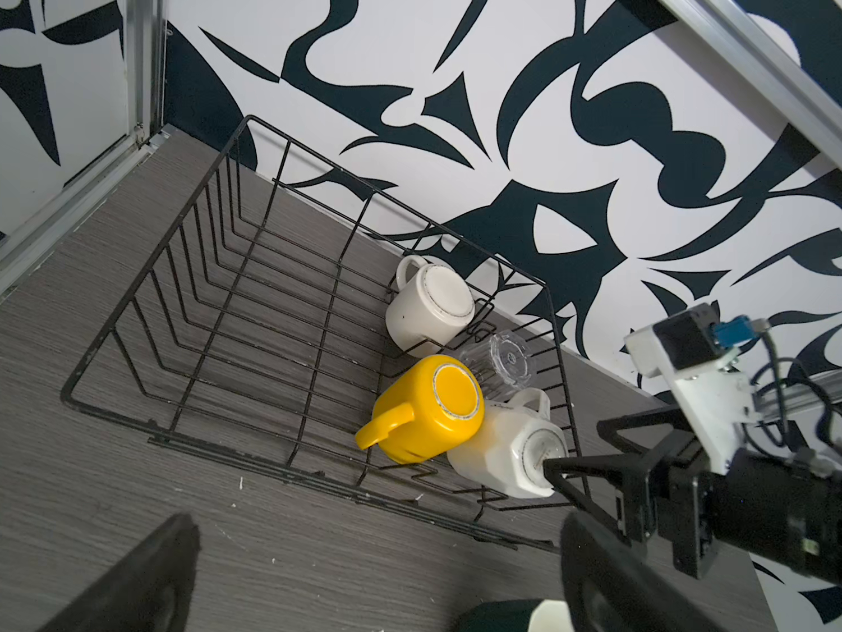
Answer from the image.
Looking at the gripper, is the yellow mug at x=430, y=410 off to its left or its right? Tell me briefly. right
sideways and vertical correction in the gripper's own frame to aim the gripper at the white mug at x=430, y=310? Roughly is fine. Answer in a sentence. The sideways and vertical offset from the gripper's axis to the white mug at x=430, y=310 is 66mm to the right and 89mm down.
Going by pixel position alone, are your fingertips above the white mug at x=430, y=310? Nope.
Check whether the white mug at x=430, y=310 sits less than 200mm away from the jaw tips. nope
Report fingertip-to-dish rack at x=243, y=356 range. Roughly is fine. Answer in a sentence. It's 326mm.
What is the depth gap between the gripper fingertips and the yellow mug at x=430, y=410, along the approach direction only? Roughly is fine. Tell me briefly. Around 193mm to go.
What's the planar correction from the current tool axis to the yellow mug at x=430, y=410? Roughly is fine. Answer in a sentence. It's 50mm to the right and 118mm down in the gripper's frame.
